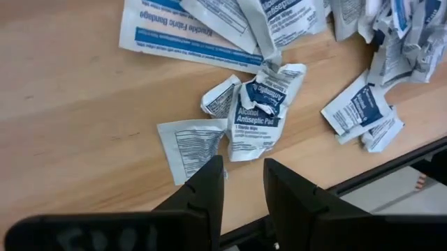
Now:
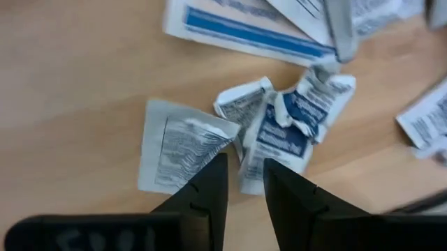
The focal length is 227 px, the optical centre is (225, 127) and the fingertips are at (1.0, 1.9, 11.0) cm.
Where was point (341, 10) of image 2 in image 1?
[261, 27]
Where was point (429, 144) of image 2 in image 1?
[347, 132]
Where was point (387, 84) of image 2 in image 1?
[310, 84]
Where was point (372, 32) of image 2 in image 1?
[288, 44]
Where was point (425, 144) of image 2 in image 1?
[345, 132]
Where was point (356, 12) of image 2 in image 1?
[272, 28]
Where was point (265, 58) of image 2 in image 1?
[205, 65]
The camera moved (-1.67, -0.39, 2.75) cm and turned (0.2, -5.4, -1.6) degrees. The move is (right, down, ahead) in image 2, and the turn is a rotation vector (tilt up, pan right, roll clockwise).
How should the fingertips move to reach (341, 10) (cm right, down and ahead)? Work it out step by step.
In image 1: (261, 27)
Lens distortion: small
Corrected for the turn = (261, 27) rotated by (-0.2, 5.4, 1.6) degrees = (286, 27)
Disparity in x = 286 - 341 = -55 px
Pixels from centre = 286 - 225 = 61 px
Depth = (focal length · move right - pixels from centre · move ahead) / disparity = (227 · (-1.67) - 61 · 2.75) / (-55) = (-379.09 - 167.75) / (-55) = -546.84 / (-55) = 9.9 cm
Right of the camera = (x - centre x) · depth / focal length = (341 - 225) · 9.9 / 227 = 5.1 cm
Down from the camera = (y - centre y) · depth / focal length = (10 - 127) · 9.9 / 227 = -5.1 cm
From the fingertips = (right, down, depth) - fingertips = (5.1, -5.1, 9.9) - (1.0, 1.9, 11.0) = (4.1, -7.0, -1.1) cm
Would closing now pinch that exact spot? no
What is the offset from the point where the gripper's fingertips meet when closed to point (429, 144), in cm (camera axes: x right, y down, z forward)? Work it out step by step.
In image 1: (347, 132)
Lens distortion: small
Corrected for the turn = (347, 132) rotated by (-0.2, 5.4, 1.6) degrees = (376, 137)
Disparity in x = 376 - 429 = -53 px
Pixels from centre = 376 - 225 = 151 px
Depth = (focal length · move right - pixels from centre · move ahead) / disparity = (227 · (-1.67) - 151 · 2.75) / (-53) = (-379.09 - 415.25) / (-53) = -794.34 / (-53) = 15.0 cm
Right of the camera ≈ 13.7 cm
Down from the camera ≈ 1.1 cm
From the fingertips = (right, down, depth) - fingertips = (13.7, 1.1, 15.0) - (1.0, 1.9, 11.0) = (12.7, -0.8, 4.0) cm
Would closing now pinch that exact spot? no
